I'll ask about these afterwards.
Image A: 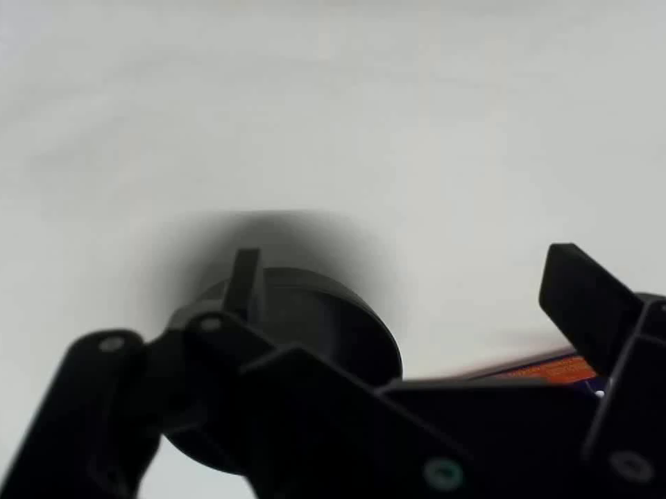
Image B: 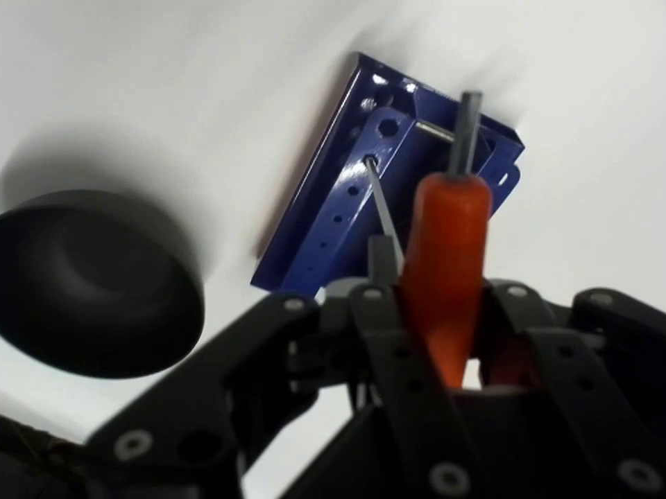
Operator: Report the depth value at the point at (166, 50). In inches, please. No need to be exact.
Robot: 14 in
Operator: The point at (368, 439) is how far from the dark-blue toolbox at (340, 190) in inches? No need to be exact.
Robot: 11 in
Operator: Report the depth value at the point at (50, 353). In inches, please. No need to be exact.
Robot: 18 in
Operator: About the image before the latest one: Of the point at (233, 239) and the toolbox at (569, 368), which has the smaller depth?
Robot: the point at (233, 239)
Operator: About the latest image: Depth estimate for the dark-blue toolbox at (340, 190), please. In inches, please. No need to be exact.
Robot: 14 in
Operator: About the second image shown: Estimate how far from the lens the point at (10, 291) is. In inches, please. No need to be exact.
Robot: 17 in
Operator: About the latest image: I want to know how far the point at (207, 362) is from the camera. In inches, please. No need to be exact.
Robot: 4 in
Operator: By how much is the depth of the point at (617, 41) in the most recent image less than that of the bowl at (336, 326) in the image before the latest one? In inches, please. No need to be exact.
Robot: 3 in
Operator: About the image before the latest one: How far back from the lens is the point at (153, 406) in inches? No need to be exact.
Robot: 4 in
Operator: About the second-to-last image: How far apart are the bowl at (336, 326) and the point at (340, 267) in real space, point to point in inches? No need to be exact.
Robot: 2 in
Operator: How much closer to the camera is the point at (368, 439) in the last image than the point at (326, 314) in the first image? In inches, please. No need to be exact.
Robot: 12 in
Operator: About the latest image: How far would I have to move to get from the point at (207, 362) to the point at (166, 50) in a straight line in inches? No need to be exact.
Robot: 12 in
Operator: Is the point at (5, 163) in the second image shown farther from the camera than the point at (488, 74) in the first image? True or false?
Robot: true
